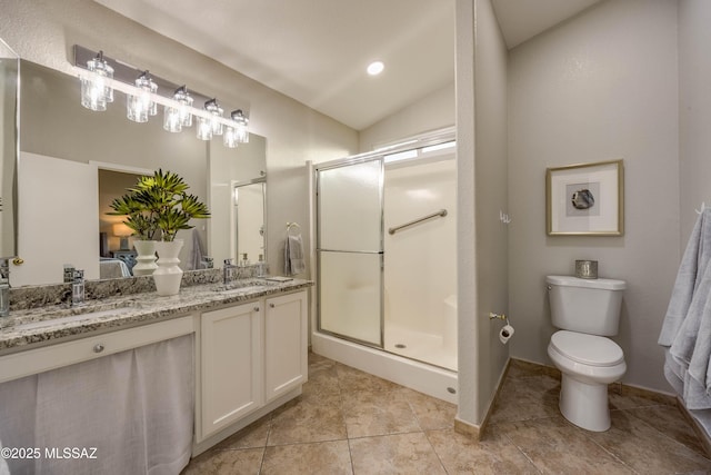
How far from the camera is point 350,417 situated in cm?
174

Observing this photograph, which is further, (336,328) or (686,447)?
(336,328)

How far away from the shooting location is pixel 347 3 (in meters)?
1.71

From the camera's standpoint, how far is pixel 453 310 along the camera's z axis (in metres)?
2.36

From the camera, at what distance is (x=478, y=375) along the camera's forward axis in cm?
150

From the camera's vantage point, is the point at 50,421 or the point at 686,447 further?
the point at 686,447

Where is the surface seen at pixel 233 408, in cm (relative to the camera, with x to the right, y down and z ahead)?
(-66, 93, 151)

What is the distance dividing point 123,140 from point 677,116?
3.45 m

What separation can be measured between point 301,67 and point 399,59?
79 centimetres

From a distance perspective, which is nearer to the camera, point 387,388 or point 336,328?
point 387,388

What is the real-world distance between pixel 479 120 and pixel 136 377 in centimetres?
209

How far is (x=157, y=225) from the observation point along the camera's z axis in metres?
1.56

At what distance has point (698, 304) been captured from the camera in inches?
45.8

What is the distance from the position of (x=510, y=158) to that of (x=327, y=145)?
1.76m

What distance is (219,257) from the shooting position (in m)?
2.01

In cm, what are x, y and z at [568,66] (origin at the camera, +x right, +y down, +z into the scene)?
(165, -133, 213)

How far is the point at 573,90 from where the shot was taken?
2.11 meters

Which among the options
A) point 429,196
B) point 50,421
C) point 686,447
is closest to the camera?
point 50,421

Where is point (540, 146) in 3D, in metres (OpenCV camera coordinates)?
(1.51, -0.74, 2.24)

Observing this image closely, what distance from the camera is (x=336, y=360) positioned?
2.52 m

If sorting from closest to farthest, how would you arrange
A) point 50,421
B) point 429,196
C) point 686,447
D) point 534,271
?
point 50,421 < point 686,447 < point 534,271 < point 429,196

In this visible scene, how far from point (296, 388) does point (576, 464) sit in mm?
1621

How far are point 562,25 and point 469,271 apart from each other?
220 cm
